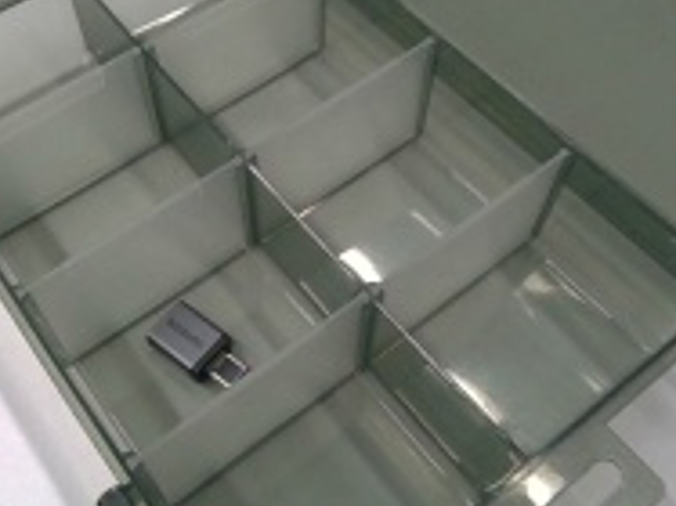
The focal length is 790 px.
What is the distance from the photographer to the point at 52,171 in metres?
0.220

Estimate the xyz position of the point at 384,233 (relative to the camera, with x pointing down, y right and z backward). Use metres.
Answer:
(-0.006, 0.013, -0.231)

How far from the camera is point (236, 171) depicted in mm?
194

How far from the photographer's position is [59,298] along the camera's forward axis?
0.594ft

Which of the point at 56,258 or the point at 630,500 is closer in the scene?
the point at 630,500

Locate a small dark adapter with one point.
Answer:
(200, 341)

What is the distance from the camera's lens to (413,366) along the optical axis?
178 millimetres

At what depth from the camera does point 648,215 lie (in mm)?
192

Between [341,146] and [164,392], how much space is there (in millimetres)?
83

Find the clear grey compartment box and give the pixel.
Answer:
(319, 280)

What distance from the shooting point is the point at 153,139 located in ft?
0.785

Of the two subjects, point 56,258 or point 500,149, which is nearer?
point 56,258

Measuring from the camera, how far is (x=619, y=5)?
279 mm

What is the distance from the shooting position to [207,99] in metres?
0.244

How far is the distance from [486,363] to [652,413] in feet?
0.141

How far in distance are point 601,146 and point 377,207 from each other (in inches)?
2.85

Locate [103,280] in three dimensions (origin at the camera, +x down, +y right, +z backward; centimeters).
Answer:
(0.7, -5.8, -18.9)

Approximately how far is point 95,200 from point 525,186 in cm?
12.5

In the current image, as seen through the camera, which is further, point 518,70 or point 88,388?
point 518,70
